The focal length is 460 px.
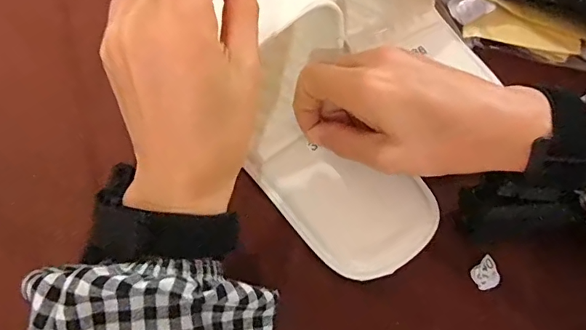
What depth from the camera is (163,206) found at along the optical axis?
21.7cm

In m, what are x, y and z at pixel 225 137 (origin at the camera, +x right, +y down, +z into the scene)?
(-0.031, -0.013, 0.212)

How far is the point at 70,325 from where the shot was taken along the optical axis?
7.75 inches

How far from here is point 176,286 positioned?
197mm

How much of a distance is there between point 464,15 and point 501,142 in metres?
0.152

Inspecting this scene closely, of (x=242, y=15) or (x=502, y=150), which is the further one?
(x=502, y=150)

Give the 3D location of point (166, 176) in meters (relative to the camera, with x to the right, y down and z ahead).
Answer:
(-0.059, 0.006, 0.216)

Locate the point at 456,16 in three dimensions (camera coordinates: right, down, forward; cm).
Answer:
(12.5, -11.3, 35.2)

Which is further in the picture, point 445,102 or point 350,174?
point 350,174

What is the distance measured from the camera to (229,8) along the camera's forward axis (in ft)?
0.712

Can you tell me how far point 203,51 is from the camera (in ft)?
0.625

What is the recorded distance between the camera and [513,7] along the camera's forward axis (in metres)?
0.350

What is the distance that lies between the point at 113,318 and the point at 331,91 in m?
0.160

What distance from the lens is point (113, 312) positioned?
8.12 inches

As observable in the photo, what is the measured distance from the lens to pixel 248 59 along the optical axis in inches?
8.66

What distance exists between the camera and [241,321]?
23.4 centimetres

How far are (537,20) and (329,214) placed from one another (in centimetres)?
22.2

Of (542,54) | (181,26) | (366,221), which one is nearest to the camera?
(181,26)

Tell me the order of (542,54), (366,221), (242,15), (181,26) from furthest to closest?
(542,54)
(366,221)
(242,15)
(181,26)

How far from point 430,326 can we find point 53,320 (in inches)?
12.16

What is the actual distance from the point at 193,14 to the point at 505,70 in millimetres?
246
